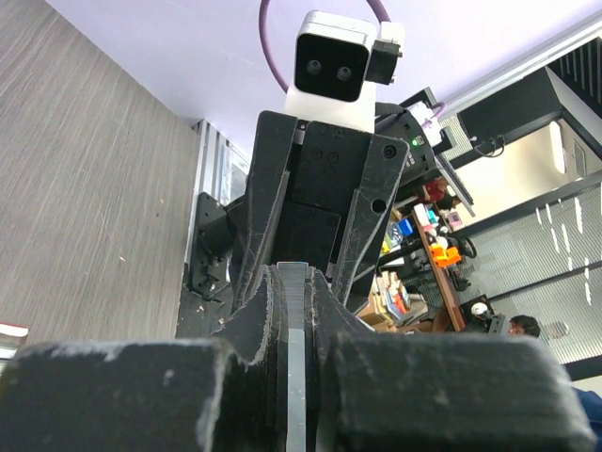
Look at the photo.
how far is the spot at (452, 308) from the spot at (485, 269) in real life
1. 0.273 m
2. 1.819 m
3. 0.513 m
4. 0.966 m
4
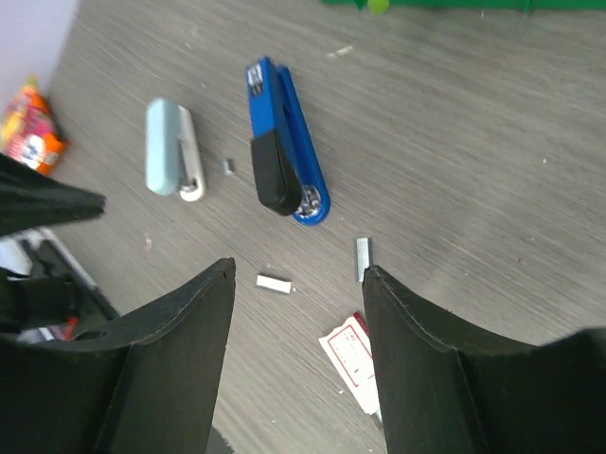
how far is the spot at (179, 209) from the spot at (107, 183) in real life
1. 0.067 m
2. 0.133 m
2
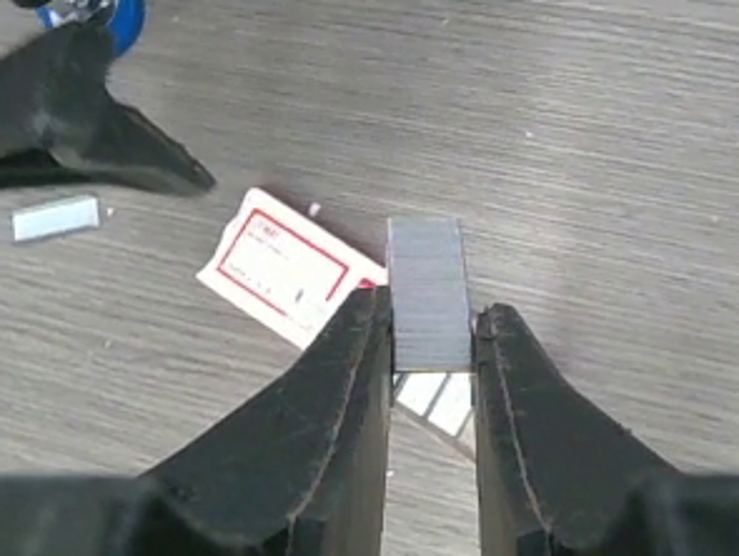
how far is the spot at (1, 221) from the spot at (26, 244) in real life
0.015 m.
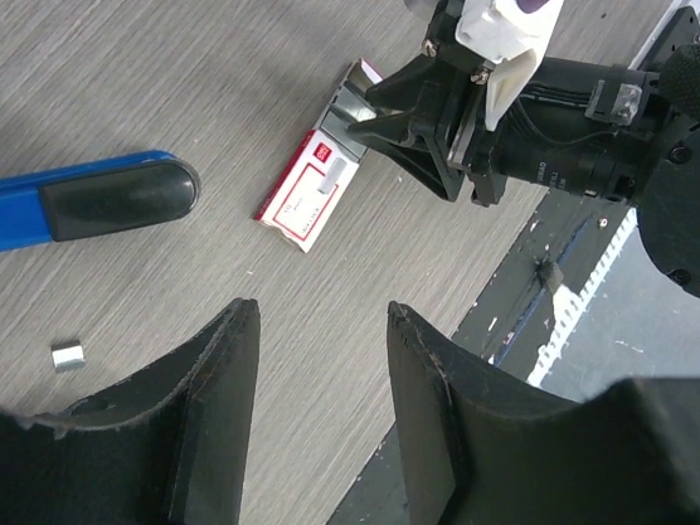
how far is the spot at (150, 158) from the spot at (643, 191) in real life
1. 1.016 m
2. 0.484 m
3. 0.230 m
3
